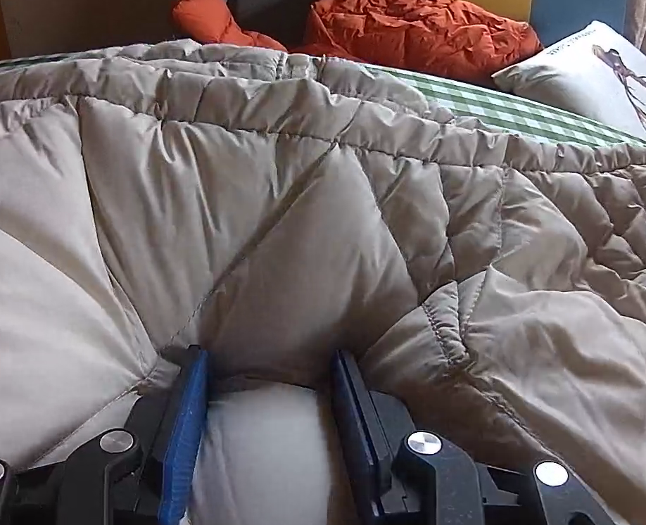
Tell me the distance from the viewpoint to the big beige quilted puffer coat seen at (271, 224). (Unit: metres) 0.115
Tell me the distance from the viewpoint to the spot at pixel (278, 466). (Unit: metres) 0.084
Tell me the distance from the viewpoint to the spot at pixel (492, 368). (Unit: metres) 0.092
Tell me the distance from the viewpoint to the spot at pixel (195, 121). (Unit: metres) 0.121
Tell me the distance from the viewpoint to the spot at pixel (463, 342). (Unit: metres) 0.098
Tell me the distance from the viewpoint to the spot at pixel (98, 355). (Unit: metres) 0.090
